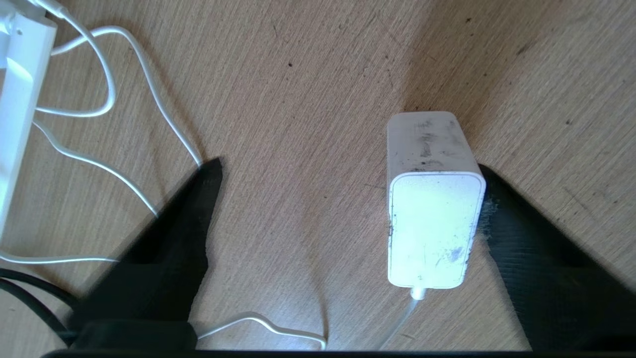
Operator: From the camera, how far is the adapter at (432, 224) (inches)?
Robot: 4.2 inches, roughly.
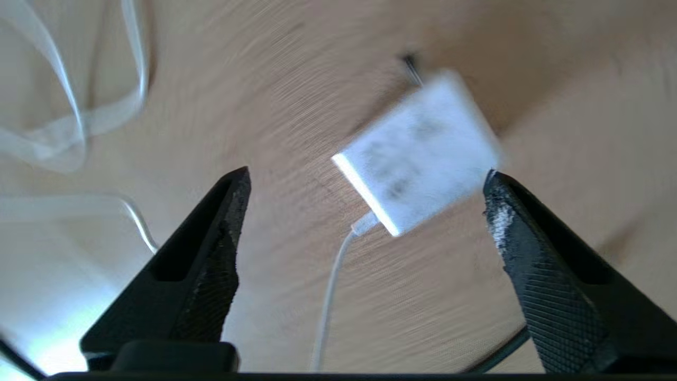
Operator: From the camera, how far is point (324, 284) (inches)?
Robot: 7.7 inches, roughly.
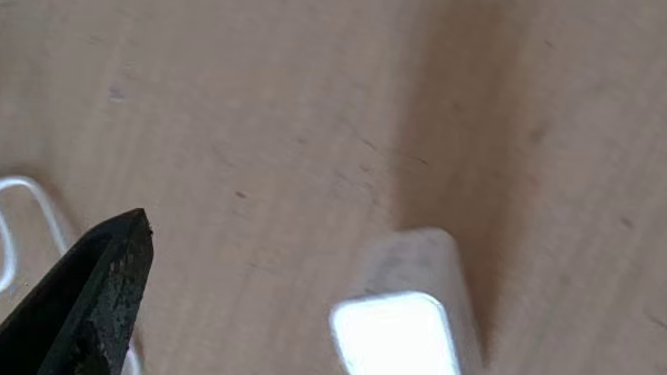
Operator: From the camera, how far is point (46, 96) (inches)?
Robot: 11.0 inches, roughly.
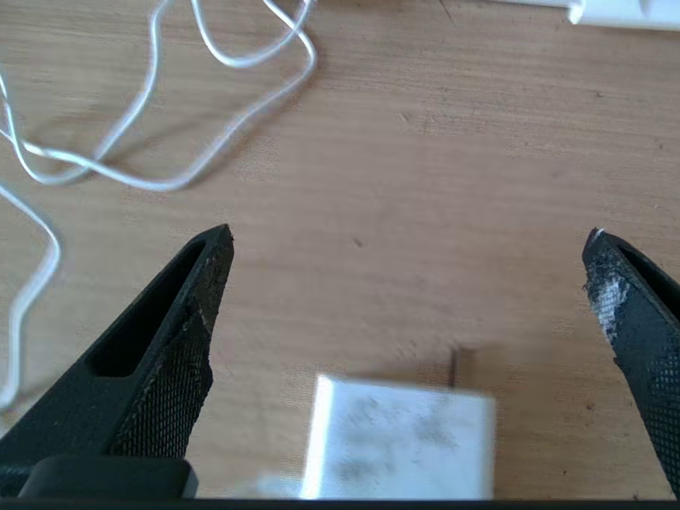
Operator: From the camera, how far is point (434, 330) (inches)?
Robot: 7.2 inches, roughly.
